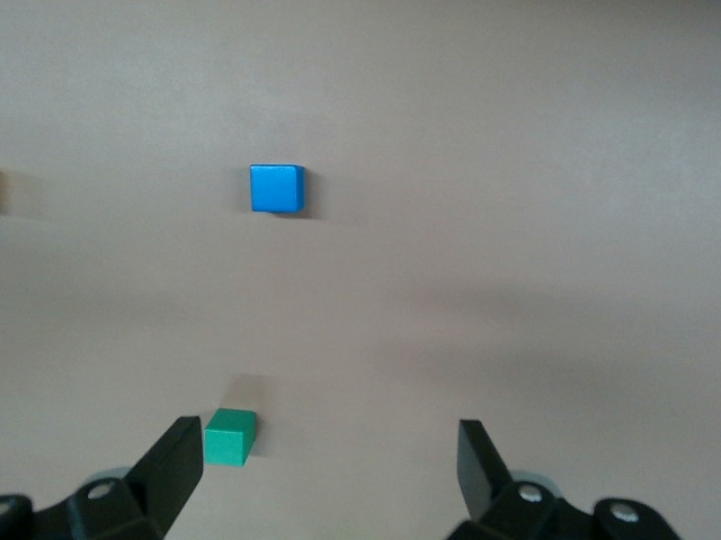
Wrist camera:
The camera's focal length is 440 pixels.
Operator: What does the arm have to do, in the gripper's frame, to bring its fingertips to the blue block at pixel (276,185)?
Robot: left: 0.080 meters, up: 0.117 meters and forward: 0.322 meters
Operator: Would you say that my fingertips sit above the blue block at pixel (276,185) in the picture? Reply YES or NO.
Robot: NO
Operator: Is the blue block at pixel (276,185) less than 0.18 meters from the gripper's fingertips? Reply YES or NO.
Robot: NO
